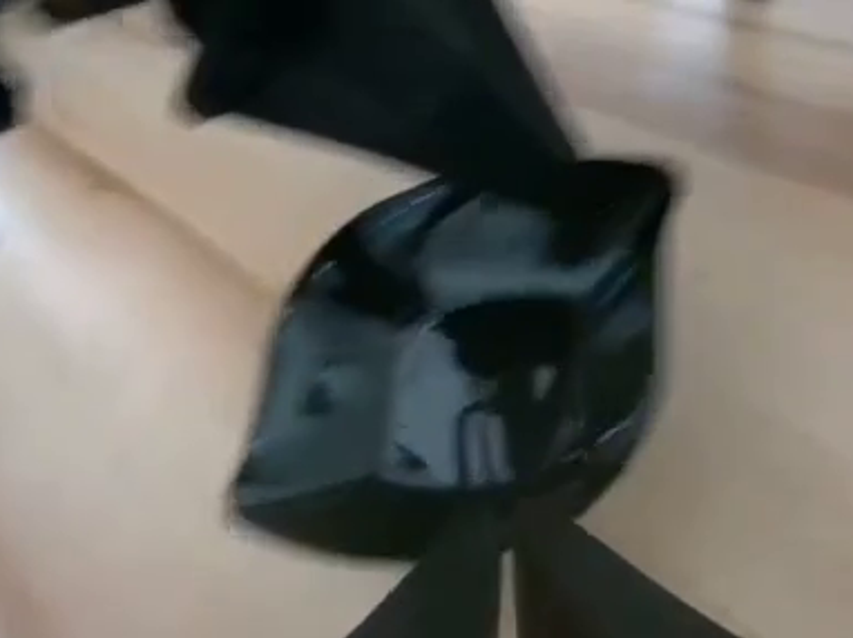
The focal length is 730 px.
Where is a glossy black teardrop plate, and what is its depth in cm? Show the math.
Location: (456, 393)
Opposite edges: (275, 338), (653, 373)
Size in pixels = √((653 - 275)² + (373 - 338)²) = 380 px
Actual size ≈ 7.6 cm
Depth = focal length · actual size / size in pixels = 730 · 7.6 / 380 = 14.6 cm
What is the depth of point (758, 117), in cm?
21.7
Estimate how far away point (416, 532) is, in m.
0.130
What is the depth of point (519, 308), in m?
0.139
